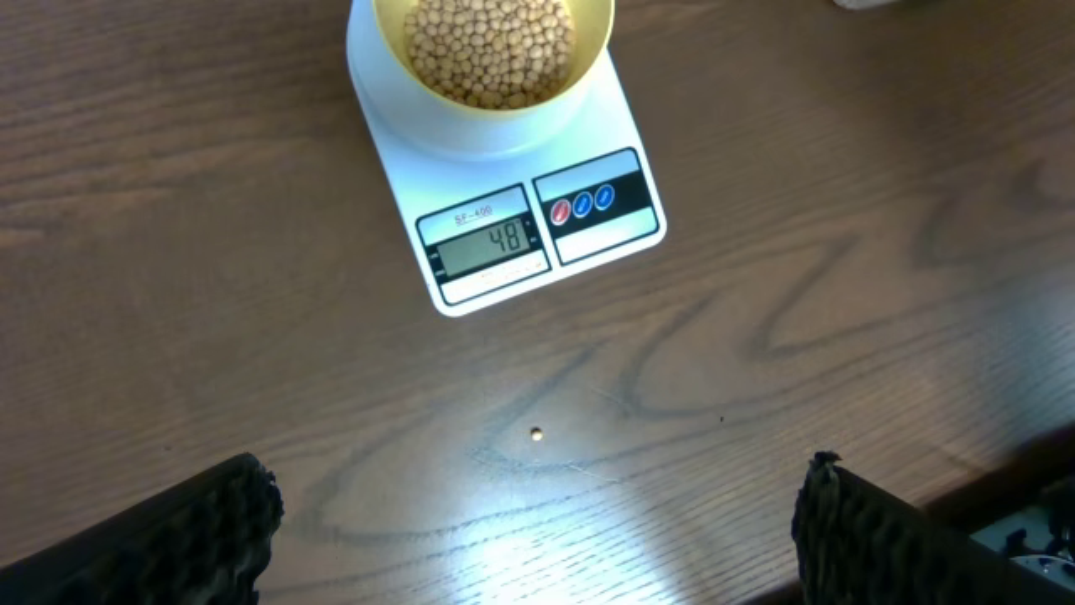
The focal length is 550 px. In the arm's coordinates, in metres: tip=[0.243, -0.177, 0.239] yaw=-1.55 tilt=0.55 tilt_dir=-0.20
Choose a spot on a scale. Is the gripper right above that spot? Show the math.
Scale: pixel (528, 200)
Going straight down, the gripper lands at: (487, 387)
Gap right in the picture: about 0.021 m
Gap up in the picture: about 0.113 m
Picture right, in the arm's axes = (cos(yaw), sin(yaw)) = (cos(-1.55), sin(-1.55)) = (0.021, -1.000)
Picture up, in the arm's axes = (-sin(yaw), cos(yaw)) = (1.000, 0.021)
Move = gap right * picture right + gap up * picture up = 0.021 * (0.021, -1.000) + 0.113 * (1.000, 0.021) = (0.113, -0.019) m
Target = tip + move = (0.243, -0.177) + (0.113, -0.019) = (0.356, -0.196) m
Distance to move = sqrt(0.113^2 + (-0.019)^2) = 0.115 m
Lined up (within 0.02 m)? 0.115 >= 0.02, so no
